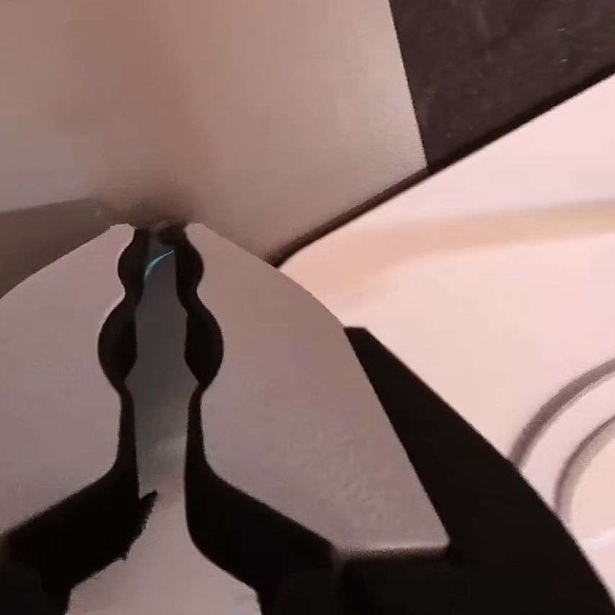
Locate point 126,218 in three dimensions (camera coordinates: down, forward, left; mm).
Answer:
(-22, 136, 46)

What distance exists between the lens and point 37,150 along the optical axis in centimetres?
12.3

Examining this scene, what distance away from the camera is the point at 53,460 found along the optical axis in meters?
0.068

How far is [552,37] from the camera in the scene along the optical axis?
14.2 centimetres

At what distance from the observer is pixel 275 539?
69 mm

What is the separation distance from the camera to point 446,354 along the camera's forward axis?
0.168 meters

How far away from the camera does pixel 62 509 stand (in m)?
0.063

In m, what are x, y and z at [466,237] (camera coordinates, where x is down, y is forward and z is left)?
(-0.018, 0.154, -0.035)

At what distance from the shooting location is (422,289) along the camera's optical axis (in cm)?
15.8

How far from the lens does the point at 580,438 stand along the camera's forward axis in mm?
183

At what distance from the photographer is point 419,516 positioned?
7.4 centimetres
